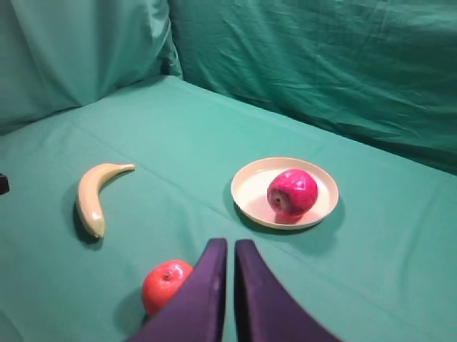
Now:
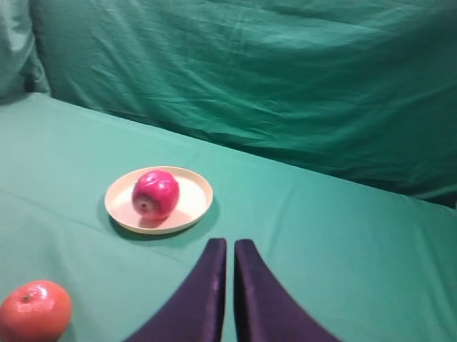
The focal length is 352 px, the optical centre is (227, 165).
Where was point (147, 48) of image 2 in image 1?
[276, 33]
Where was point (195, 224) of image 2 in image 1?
[318, 224]
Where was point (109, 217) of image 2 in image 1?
[235, 205]
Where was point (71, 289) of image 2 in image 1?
hidden
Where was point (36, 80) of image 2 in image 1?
[171, 64]
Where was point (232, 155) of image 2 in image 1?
[359, 149]
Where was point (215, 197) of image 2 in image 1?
[340, 197]
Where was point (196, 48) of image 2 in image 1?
[329, 31]
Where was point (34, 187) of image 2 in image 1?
[170, 168]
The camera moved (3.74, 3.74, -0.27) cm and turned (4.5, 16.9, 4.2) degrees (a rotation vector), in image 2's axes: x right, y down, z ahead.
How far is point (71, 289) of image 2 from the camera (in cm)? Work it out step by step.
Same point in image 1: hidden, so can't triangulate
Estimated depth ≈ 47.8 cm
